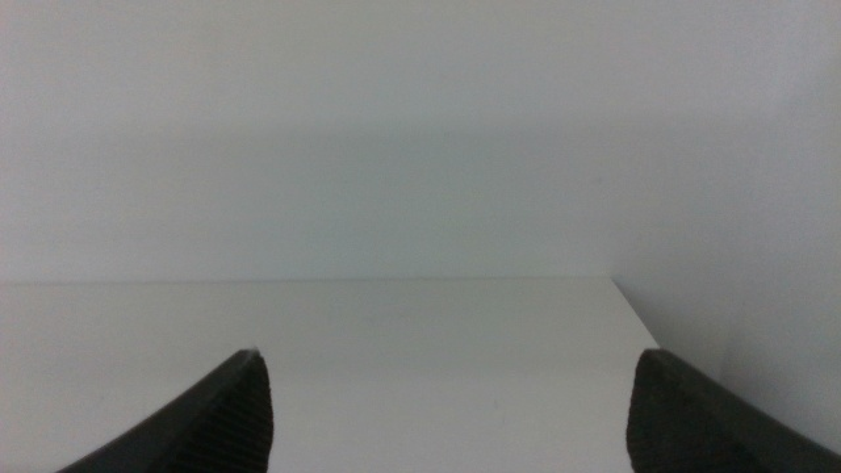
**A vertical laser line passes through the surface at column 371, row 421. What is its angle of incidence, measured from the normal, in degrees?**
0 degrees

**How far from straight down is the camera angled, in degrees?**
69 degrees

